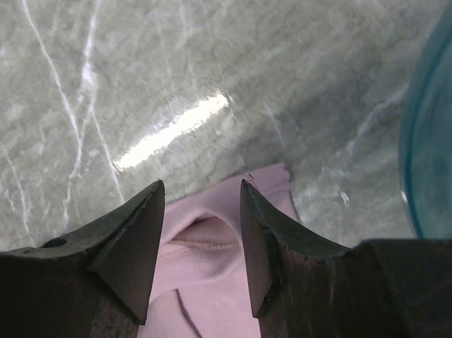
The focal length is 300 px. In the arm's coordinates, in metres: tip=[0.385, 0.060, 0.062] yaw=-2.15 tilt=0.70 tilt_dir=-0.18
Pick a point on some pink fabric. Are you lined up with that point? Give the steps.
Pink fabric: at (199, 295)
Going straight down, the gripper lands at: (228, 162)
Error right in the image: about -0.021 m
Error up in the image: about -0.107 m
Image right, in the arm's axes = (cos(yaw), sin(yaw)) = (cos(-2.15), sin(-2.15)) = (-0.547, -0.837)
Image up, in the arm's axes = (-sin(yaw), cos(yaw)) = (0.837, -0.547)
Move = error right * image right + error up * image up = -0.021 * (-0.547, -0.837) + (-0.107) * (0.837, -0.547) = (-0.078, 0.076) m
New position = tip + move = (0.385, 0.060) + (-0.078, 0.076) = (0.307, 0.136) m
Distance to move = sqrt((-0.078)^2 + 0.076^2) = 0.109 m
Lined up (within 0.02 m)? 0.109 >= 0.02, so no
